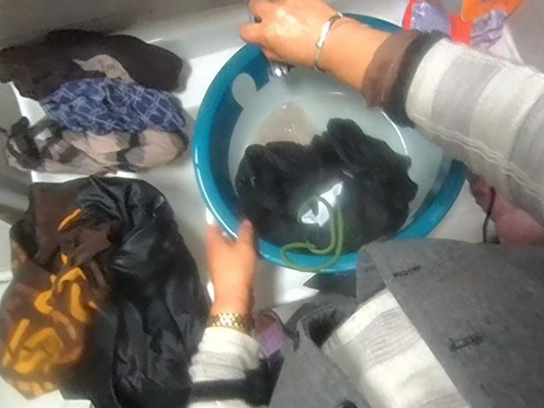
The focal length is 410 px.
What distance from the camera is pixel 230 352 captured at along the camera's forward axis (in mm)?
423

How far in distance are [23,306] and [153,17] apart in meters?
0.462

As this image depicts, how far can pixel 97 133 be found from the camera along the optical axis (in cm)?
63.9

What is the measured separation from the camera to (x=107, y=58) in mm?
619

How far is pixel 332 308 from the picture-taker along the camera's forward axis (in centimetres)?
36.1

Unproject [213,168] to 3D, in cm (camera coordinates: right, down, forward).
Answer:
(-8.4, -5.2, 60.7)

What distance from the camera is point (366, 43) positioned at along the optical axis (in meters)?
0.417

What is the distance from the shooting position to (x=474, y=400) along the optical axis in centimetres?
20.1

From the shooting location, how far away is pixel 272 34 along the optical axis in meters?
0.464

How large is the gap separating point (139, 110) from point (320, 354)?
0.505 m

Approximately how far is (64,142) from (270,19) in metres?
0.367

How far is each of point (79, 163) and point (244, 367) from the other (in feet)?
1.355

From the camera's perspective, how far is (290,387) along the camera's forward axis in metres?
0.275

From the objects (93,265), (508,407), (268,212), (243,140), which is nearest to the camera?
(508,407)

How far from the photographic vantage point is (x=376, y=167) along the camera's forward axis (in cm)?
61.1

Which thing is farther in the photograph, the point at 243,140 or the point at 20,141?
the point at 243,140

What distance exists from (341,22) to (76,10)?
1.337ft

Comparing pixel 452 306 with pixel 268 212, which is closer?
pixel 452 306

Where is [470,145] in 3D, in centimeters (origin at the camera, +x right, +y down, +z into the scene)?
(16.6, -4.9, 33.4)

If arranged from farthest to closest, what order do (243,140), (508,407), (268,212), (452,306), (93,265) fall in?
(243,140), (268,212), (93,265), (452,306), (508,407)

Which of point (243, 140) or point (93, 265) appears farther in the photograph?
point (243, 140)

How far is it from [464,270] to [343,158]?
1.135 ft

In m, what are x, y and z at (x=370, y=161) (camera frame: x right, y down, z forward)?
(0.150, -0.065, 0.614)
